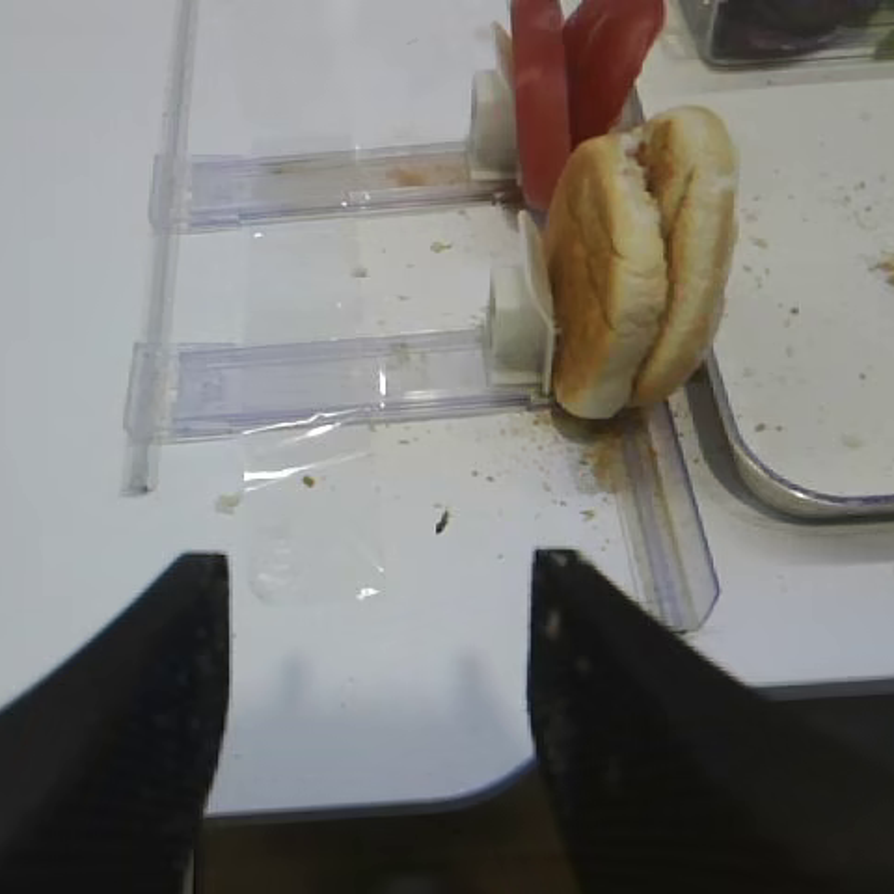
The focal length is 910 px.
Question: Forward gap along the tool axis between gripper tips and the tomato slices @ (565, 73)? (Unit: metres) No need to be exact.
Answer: 0.23 m.

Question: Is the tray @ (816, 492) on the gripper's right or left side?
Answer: Right.

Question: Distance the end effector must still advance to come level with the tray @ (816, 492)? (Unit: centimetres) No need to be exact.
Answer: 16 cm.

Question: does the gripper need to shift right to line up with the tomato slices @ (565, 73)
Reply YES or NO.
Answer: YES.

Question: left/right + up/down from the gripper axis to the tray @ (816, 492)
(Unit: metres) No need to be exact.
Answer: Right: 0.14 m and down: 0.06 m.

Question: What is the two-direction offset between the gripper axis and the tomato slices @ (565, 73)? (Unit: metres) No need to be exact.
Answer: Right: 0.07 m and up: 0.06 m.

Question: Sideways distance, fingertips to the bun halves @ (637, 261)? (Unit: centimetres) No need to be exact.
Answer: Right: 7 cm.

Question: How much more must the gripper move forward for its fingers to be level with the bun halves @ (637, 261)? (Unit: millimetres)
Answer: 143 mm.

